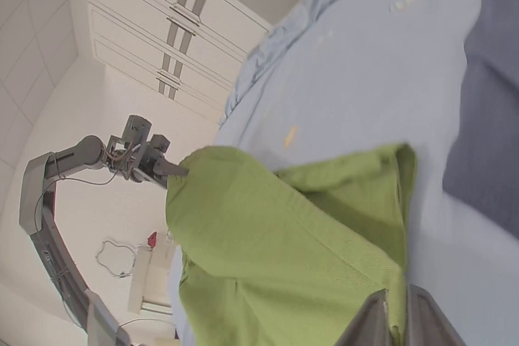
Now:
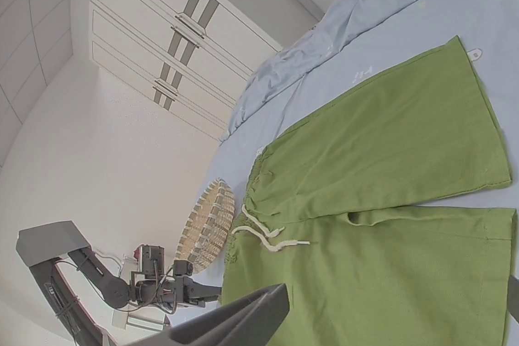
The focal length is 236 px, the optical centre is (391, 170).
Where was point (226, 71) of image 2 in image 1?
[223, 56]
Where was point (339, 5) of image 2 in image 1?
out of view
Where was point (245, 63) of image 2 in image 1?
[241, 47]
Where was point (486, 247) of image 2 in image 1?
[369, 194]
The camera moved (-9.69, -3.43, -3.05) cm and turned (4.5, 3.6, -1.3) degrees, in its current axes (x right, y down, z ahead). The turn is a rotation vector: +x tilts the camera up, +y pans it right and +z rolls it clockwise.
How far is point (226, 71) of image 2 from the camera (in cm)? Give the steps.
In image 1: (223, 56)
Lens distortion: too large to triangulate
Depth by eye ≈ 136.8 cm
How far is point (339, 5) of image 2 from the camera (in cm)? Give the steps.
In image 1: out of view, so can't triangulate
Depth by eye ≈ 70.2 cm
